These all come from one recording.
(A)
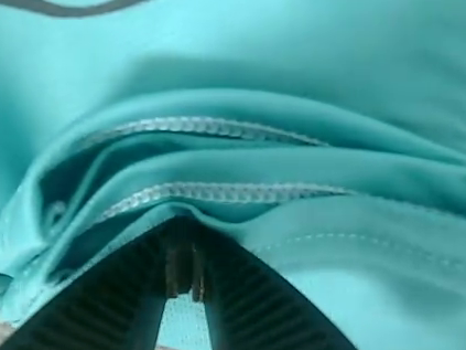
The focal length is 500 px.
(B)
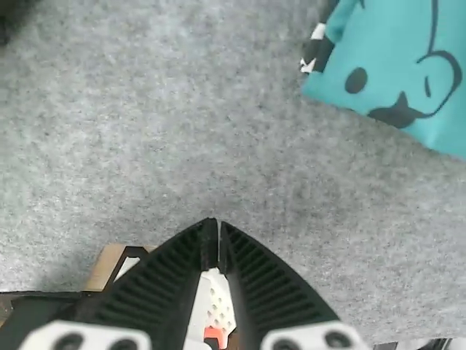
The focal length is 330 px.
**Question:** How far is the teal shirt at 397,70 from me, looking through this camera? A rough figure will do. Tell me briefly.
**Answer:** Somewhere near 14 centimetres.

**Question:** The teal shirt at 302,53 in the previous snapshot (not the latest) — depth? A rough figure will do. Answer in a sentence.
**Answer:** I'd estimate 10 centimetres.

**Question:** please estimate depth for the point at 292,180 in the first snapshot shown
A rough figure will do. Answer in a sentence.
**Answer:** The depth is 11 centimetres.

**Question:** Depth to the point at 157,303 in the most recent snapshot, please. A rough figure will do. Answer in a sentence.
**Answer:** I'd estimate 9 centimetres.

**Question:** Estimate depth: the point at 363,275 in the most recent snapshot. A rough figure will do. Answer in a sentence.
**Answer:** It's roughly 24 centimetres from the lens.

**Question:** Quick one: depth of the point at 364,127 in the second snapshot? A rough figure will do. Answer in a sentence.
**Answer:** The depth is 19 centimetres.

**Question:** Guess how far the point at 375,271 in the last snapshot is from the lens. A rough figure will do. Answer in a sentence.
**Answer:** I'd estimate 24 centimetres.

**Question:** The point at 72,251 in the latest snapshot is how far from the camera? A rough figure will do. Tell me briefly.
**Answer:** Roughly 25 centimetres.

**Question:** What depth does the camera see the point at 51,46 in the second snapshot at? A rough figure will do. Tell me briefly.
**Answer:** 18 centimetres from the camera.

